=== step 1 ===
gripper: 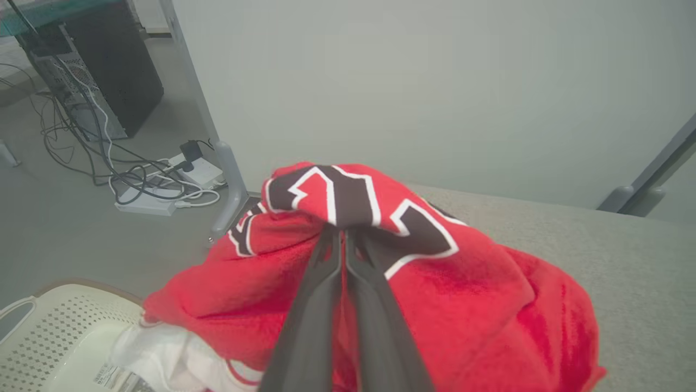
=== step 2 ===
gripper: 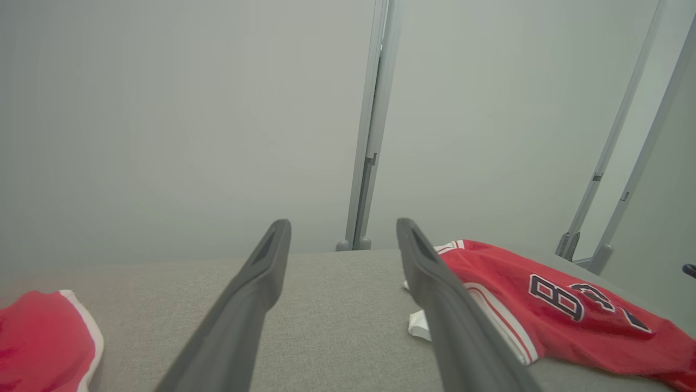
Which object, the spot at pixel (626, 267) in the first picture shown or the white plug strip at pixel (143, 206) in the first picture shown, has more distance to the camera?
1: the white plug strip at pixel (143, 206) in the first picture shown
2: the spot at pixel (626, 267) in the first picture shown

1

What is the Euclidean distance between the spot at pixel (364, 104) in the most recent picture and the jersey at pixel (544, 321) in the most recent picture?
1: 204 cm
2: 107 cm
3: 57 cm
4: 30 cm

3

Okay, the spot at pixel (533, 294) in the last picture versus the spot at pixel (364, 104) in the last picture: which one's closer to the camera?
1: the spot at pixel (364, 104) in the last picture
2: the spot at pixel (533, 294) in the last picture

2

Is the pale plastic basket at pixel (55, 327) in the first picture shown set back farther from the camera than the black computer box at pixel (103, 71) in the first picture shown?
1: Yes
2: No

2

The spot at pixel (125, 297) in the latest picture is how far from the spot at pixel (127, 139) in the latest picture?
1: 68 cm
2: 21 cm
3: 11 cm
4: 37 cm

4

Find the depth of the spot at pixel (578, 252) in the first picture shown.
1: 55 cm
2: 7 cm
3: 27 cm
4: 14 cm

3

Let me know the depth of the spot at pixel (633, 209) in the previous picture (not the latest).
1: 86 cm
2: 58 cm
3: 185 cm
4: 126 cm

2

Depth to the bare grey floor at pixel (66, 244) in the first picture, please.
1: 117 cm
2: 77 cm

2

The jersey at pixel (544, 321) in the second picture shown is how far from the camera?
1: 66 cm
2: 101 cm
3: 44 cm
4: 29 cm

4

